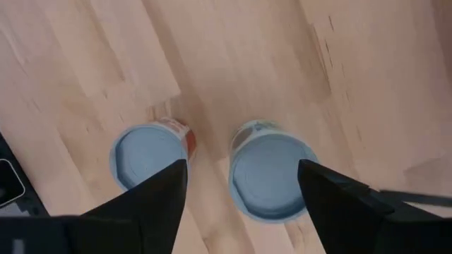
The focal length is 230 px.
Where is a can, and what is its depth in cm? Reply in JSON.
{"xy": [157, 143], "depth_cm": 18.5}
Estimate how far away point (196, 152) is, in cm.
24.0
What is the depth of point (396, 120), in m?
0.231
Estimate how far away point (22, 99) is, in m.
0.234
